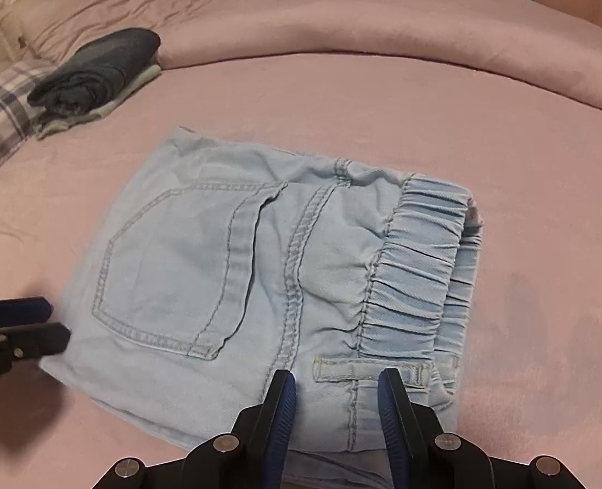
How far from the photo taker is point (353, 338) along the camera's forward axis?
0.397 ft

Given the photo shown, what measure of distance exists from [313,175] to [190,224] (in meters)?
0.070

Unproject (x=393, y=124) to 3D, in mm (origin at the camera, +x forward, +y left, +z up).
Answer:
(282, -78, 108)

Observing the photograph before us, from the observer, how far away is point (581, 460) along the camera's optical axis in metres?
0.083

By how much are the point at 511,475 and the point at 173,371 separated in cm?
13.2

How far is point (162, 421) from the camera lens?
0.122 m

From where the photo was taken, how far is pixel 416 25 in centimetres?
37.5

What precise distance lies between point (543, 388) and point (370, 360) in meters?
0.083

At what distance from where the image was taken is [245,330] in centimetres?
13.8

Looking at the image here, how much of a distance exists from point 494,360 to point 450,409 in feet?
0.113

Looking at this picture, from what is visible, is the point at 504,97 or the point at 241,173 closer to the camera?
the point at 241,173

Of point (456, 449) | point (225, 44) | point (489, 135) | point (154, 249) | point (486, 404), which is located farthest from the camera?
point (225, 44)

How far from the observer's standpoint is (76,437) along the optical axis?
12.3cm

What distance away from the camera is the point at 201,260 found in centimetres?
16.3

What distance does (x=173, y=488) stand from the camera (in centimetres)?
6.0

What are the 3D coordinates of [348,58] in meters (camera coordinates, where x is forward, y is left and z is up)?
(0.423, -0.057, 0.261)

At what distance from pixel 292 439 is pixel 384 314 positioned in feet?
0.187

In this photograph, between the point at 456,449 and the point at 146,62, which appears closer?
the point at 456,449

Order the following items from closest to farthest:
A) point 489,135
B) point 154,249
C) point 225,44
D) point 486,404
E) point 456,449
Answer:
point 456,449 < point 486,404 < point 154,249 < point 489,135 < point 225,44

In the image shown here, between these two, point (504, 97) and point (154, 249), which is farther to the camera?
point (504, 97)

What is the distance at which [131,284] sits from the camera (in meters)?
0.167

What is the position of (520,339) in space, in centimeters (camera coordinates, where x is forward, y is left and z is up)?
(13.0, -10.2, -4.2)

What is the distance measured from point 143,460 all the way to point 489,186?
0.261 m
